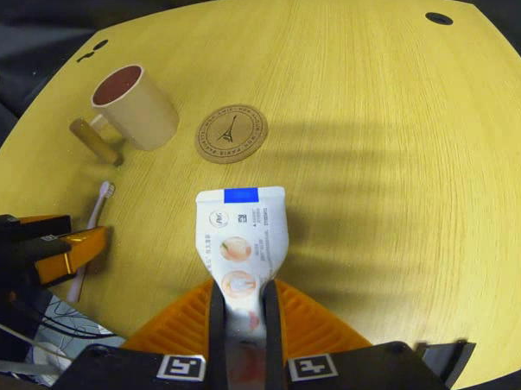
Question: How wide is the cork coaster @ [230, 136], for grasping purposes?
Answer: 9.4 cm.

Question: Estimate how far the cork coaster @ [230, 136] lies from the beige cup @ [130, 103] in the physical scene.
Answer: 12.8 cm.

